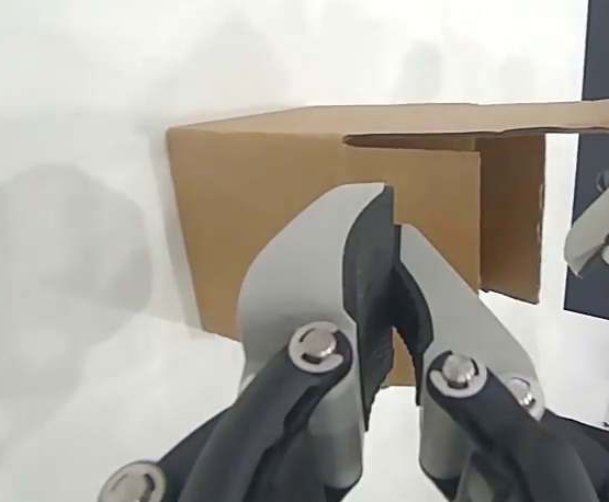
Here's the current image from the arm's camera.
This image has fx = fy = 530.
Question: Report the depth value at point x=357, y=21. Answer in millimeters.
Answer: about 254 mm

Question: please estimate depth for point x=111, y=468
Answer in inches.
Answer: about 7.7 in

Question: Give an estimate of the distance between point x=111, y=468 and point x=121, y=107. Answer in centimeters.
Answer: about 12.5 cm

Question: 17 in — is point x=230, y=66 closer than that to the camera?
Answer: yes

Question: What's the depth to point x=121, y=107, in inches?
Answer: about 7.1 in

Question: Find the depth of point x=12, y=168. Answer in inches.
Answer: about 6.3 in

